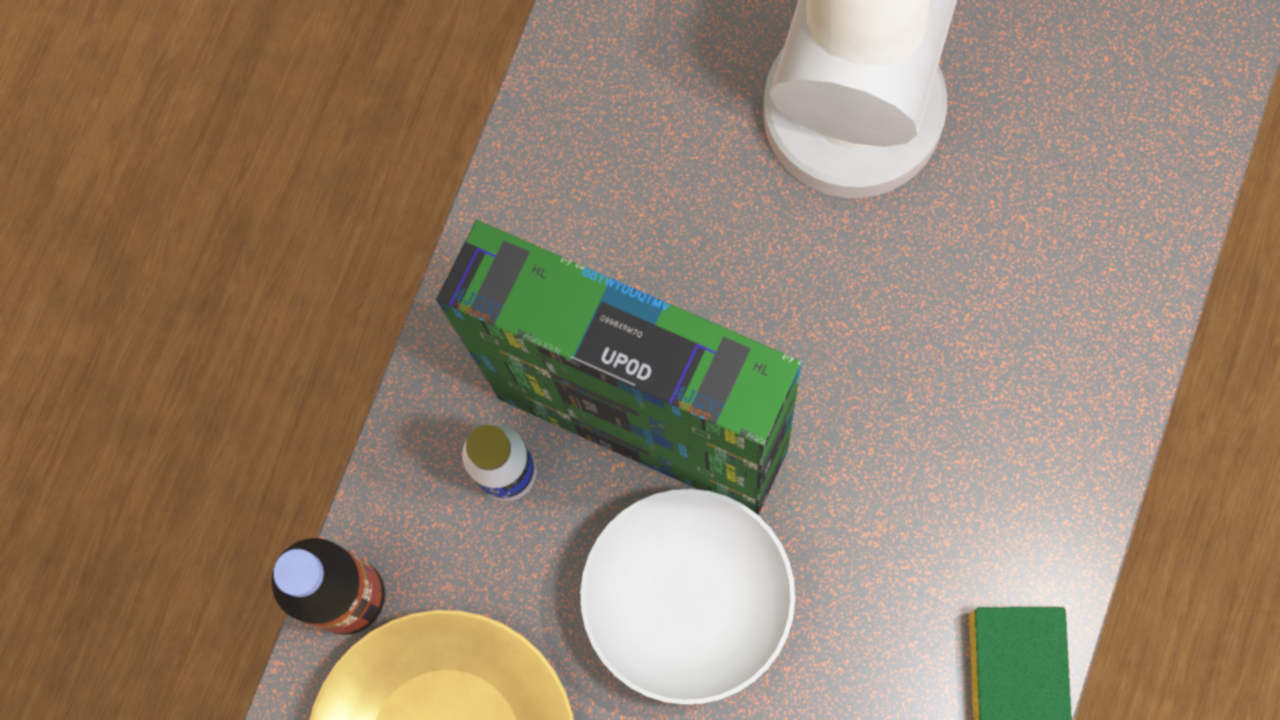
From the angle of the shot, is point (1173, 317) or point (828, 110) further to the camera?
point (1173, 317)

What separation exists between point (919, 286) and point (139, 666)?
4.296 feet

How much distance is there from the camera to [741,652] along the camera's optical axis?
130.9 cm

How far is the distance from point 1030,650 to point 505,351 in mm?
433

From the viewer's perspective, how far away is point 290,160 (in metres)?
2.425

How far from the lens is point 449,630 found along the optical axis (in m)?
1.322

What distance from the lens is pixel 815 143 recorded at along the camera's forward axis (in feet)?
4.501

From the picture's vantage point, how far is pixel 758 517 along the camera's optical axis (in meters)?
1.299

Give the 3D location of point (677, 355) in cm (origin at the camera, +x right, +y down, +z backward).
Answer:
(2.2, -0.3, -107.3)

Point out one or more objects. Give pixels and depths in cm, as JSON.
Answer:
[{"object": "bottle", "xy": [499, 462], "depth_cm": 125.6}, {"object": "bowl", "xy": [687, 596], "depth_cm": 133.2}]

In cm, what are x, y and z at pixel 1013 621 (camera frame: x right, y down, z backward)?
(26.3, 18.4, -128.2)

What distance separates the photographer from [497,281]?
108.9cm

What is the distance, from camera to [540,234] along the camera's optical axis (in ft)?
4.607

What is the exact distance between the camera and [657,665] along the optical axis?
1312 mm

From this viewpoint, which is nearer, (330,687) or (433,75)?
(330,687)

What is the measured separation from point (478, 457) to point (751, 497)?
0.629 ft

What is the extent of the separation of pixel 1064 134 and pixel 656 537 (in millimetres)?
441

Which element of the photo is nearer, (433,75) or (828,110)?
(828,110)
